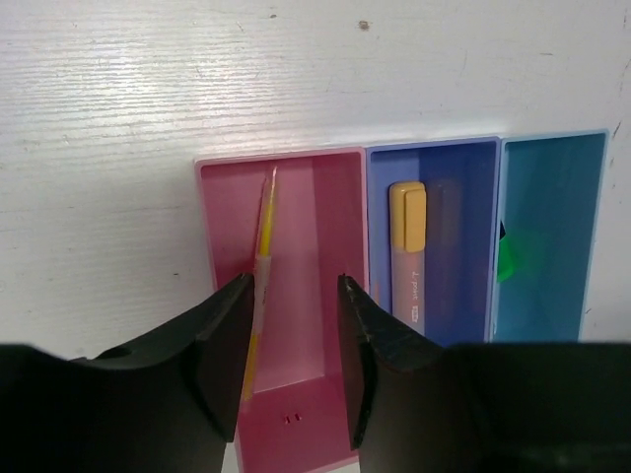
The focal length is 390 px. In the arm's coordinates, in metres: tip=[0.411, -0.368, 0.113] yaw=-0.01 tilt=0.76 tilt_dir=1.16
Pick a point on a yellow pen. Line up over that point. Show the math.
Yellow pen: pixel (266, 222)
Where the gripper would land: (248, 239)
Gap right in the picture ≈ 0.011 m
Gap up in the picture ≈ 0.011 m
Picture right, in the arm's axes = (cos(yaw), sin(yaw)) = (cos(-0.01), sin(-0.01)) = (1.000, -0.010)
Picture up, in the arm's axes = (-sin(yaw), cos(yaw)) = (0.010, 1.000)
Move = gap right · picture right + gap up · picture up = 0.011 · (1.000, -0.010) + 0.011 · (0.010, 1.000) = (0.011, 0.011) m
Goal = tip + move = (0.411, -0.368) + (0.011, 0.011) = (0.422, -0.357) m
Length of the move = √(0.011² + 0.011²) = 0.016 m
Lined up already (within 0.02 m)? 0.016 < 0.02, so yes
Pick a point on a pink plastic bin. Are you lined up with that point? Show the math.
Pink plastic bin: pixel (292, 431)
Where the gripper would land: (248, 239)
Gap right in the picture ≈ 0.015 m
Gap up in the picture ≈ -0.110 m
Picture right, in the arm's axes = (cos(yaw), sin(yaw)) = (cos(-0.01), sin(-0.01)) = (1.000, -0.010)
Picture up, in the arm's axes = (-sin(yaw), cos(yaw)) = (0.010, 1.000)
Move = gap right · picture right + gap up · picture up = 0.015 · (1.000, -0.010) + (-0.110) · (0.010, 1.000) = (0.014, -0.110) m
Goal = tip + move = (0.411, -0.368) + (0.014, -0.110) = (0.425, -0.478) m
Length of the move = √(0.014² + (-0.110)²) = 0.111 m
Lined up (within 0.02 m)? 0.111 ≥ 0.02, so no
